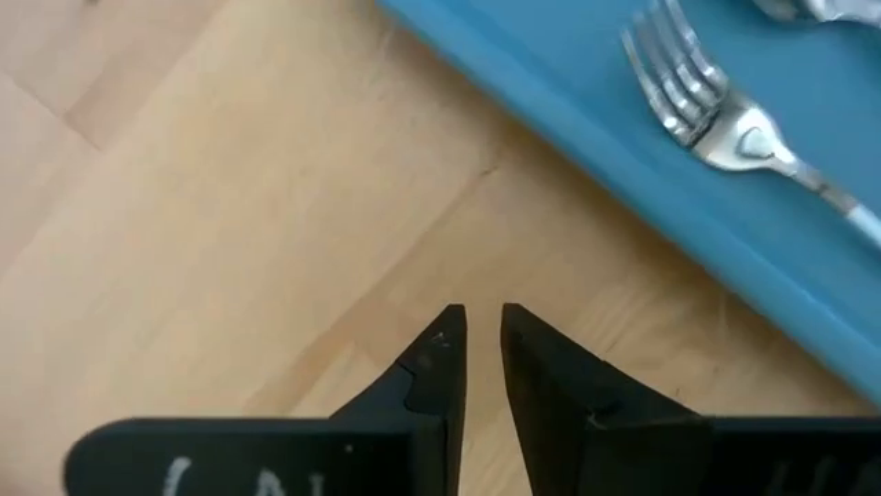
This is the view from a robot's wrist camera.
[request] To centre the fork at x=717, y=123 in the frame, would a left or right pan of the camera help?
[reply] right
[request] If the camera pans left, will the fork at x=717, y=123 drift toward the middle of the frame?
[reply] no
